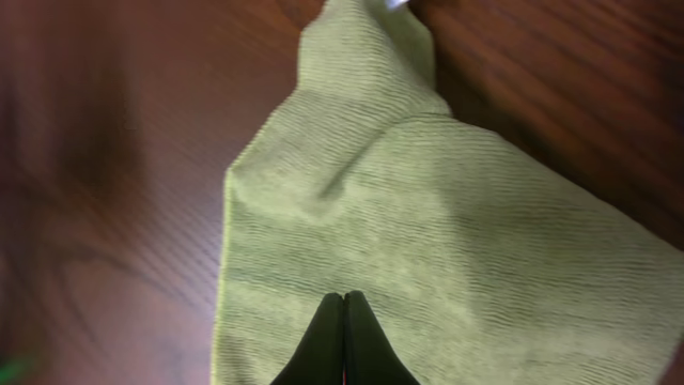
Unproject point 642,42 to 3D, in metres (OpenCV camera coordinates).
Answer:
(0.145, -0.071, 0.164)

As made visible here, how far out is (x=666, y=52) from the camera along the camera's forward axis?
0.163 meters

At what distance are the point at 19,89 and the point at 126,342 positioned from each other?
0.199 m

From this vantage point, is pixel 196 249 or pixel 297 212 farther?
pixel 196 249

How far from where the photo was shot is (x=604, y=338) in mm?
142

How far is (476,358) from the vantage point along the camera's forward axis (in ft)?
0.516

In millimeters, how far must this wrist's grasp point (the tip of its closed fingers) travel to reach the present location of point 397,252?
81

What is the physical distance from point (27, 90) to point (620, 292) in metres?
0.374

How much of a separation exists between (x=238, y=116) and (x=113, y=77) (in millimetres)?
97

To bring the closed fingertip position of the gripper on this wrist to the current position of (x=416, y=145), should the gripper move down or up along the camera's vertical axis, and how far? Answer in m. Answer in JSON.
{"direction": "up", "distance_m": 0.054}

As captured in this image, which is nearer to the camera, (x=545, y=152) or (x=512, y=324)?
(x=512, y=324)

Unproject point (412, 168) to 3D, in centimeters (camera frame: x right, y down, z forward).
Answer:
(3.2, -1.0, 15.3)

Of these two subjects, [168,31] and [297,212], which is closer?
[297,212]

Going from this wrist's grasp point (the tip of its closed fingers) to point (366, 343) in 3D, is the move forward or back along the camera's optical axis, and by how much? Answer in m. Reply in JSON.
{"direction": "back", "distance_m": 0.026}

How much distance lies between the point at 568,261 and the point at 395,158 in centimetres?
8.2

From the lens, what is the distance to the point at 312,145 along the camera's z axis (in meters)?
0.170

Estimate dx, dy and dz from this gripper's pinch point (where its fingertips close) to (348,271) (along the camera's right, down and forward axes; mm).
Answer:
(6, 10, 99)

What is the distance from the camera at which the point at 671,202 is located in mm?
165

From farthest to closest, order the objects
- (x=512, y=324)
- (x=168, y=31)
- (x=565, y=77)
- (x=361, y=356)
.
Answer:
1. (x=168, y=31)
2. (x=565, y=77)
3. (x=512, y=324)
4. (x=361, y=356)

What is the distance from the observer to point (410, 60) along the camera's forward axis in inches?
6.70

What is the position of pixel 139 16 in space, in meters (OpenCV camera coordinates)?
(-0.131, -0.114, 0.225)

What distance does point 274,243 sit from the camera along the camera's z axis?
209mm

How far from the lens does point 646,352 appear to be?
0.141 meters

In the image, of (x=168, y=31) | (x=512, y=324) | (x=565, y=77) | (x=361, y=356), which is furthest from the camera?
(x=168, y=31)

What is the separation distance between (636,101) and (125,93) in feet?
0.966

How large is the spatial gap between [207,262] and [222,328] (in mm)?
43

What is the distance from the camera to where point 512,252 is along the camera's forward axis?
145mm
